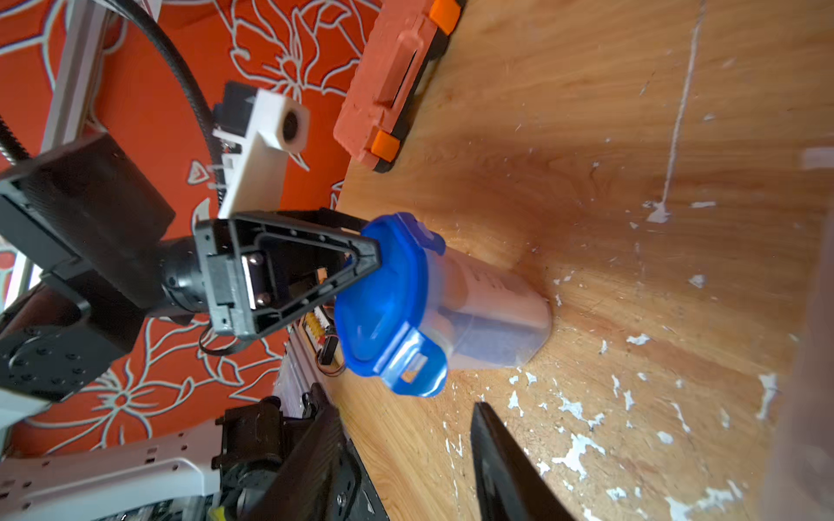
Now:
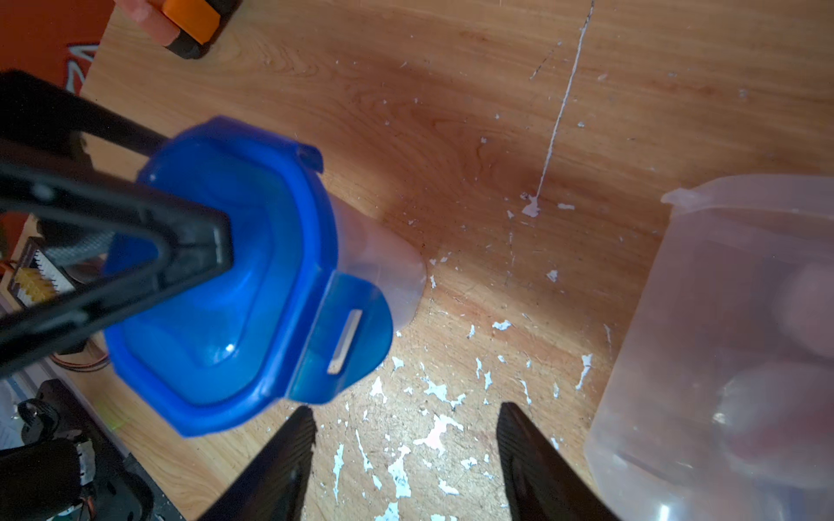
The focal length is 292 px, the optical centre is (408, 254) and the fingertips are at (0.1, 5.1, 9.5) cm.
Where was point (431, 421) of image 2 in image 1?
[568, 440]
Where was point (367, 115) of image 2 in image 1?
[492, 174]
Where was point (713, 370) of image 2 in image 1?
out of view
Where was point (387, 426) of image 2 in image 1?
[525, 439]
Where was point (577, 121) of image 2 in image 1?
[704, 115]
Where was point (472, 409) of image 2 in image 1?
[614, 432]
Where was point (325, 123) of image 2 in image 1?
[463, 188]
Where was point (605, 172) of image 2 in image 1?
[754, 156]
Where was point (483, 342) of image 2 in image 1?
[618, 358]
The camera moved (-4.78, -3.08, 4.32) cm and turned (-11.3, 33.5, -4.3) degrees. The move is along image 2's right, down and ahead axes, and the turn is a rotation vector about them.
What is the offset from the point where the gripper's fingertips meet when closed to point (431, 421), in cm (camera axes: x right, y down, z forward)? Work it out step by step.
Same point in image 1: (568, 440)
Lens distortion: small
Without the rotation = (568, 440) rotated by (11.3, -33.5, 4.3) degrees = (369, 355)
Shift in y = 355 - 421 = -66 px
Pixels from centre = 355 - 254 = 101 px
Depth = (focal length * move down - pixels from centre * move ahead) / shift = (292 * (-3.08) - 101 * 4.32) / (-66) = (-899.36 - 436.32) / (-66) = -1335.68 / (-66) = 20.2 cm
Right of the camera ~ 1.6 cm
Down from the camera ~ 10.8 cm
From the fingertips = (right, down, depth) - fingertips = (1.6, 10.8, 20.2) - (0.1, 5.1, 9.5) = (1.5, 5.7, 10.7) cm
Would the fingertips close on that exact spot? no
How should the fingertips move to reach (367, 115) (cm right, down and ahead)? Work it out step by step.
Same point in image 1: (492, 174)
Lens distortion: small
Without the rotation = (492, 174) rotated by (11.3, -33.5, 4.3) degrees = (324, 107)
Shift in x = 324 - 367 = -43 px
Pixels from centre = 324 - 408 = -84 px
Depth = (focal length * move right - pixels from centre * move ahead) / shift = (292 * (-4.78) - (-84) * 4.32) / (-43) = (-1395.76 - (-362.88)) / (-43) = -1032.88 / (-43) = 24.0 cm
Right of the camera ~ -3.4 cm
Down from the camera ~ -10.6 cm
From the fingertips = (right, down, depth) - fingertips = (-3.4, -10.6, 24.0) - (0.1, 5.1, 9.5) = (-3.5, -15.7, 14.5) cm
Would the fingertips close on that exact spot? no
